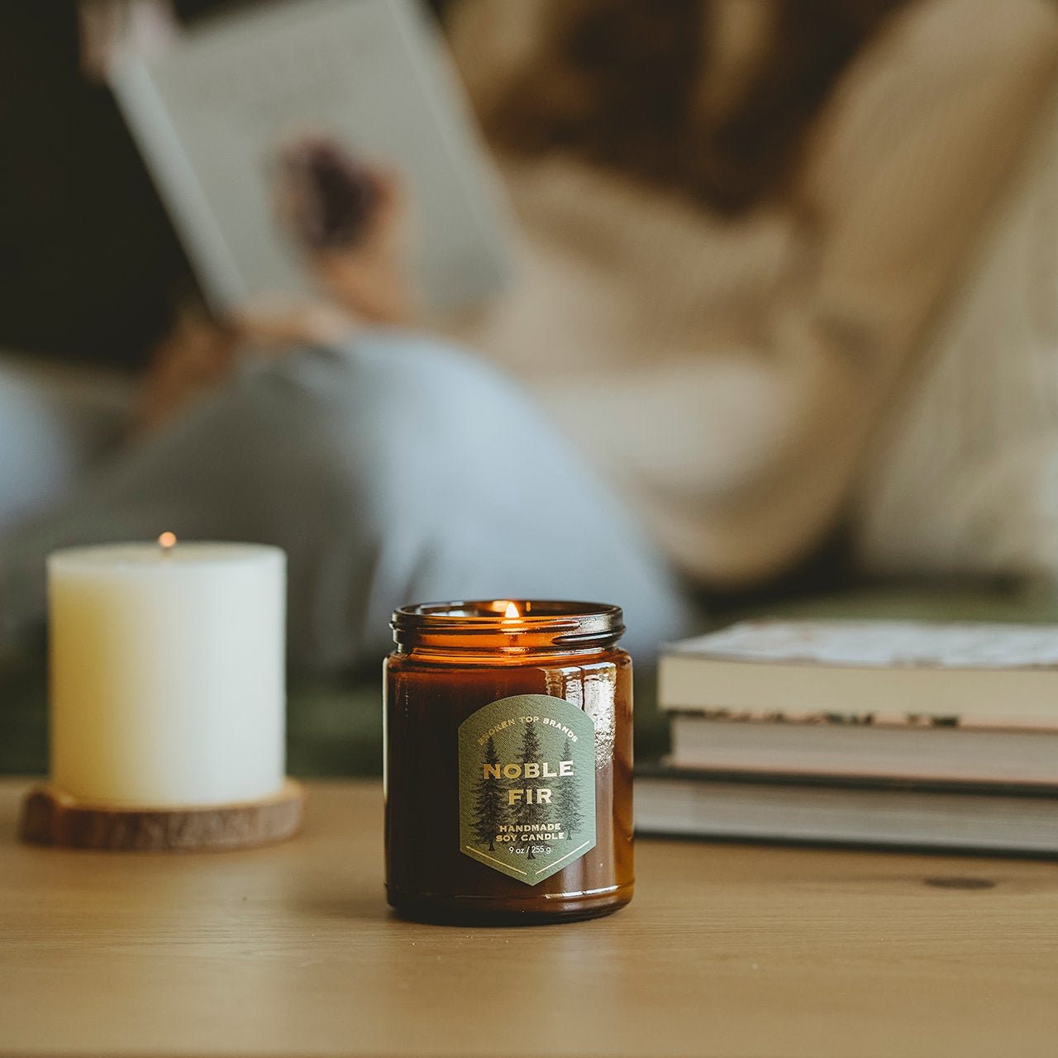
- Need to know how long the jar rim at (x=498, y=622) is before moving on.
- 6.6cm
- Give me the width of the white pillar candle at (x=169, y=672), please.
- 7.7cm
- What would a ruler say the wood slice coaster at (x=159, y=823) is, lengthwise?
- 9.4cm
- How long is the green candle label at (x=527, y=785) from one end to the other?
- 5.3cm
